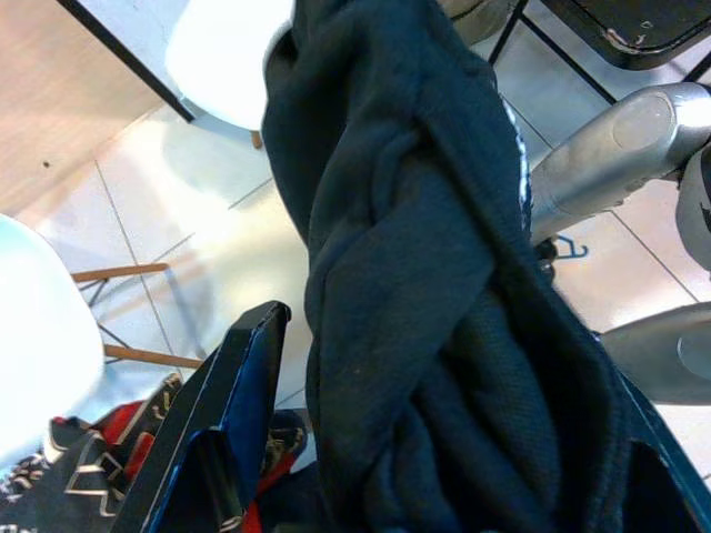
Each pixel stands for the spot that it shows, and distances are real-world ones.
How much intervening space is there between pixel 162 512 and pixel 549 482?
5.5 centimetres

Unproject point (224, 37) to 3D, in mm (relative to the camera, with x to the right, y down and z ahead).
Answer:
(-262, -450, 888)

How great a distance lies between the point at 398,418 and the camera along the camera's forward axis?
71mm

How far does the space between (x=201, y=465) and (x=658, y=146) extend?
41.9 centimetres

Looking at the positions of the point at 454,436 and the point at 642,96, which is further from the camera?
the point at 642,96

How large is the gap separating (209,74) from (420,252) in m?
0.92

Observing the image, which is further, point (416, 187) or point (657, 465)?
point (416, 187)

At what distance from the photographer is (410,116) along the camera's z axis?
10.1cm

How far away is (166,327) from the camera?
3.829ft

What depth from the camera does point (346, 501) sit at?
7.1 centimetres

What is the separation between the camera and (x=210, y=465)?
73 millimetres

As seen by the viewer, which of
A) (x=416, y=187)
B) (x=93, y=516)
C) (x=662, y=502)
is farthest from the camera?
(x=93, y=516)

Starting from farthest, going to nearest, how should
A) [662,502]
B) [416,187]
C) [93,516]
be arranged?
1. [93,516]
2. [416,187]
3. [662,502]

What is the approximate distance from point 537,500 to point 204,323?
1.16 m

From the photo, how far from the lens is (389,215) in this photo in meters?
0.08

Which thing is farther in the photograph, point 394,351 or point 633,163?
point 633,163

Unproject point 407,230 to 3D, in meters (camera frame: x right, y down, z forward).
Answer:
(0.008, -0.006, 0.078)

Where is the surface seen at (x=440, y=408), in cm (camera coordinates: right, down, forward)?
(1.3, 2.2, 7.1)

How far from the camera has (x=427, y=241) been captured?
0.08 metres

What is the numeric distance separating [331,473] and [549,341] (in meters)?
0.04

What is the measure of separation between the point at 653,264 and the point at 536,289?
3.424 feet

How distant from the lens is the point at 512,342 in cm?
7.0

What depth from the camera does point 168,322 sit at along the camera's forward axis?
46.01 inches
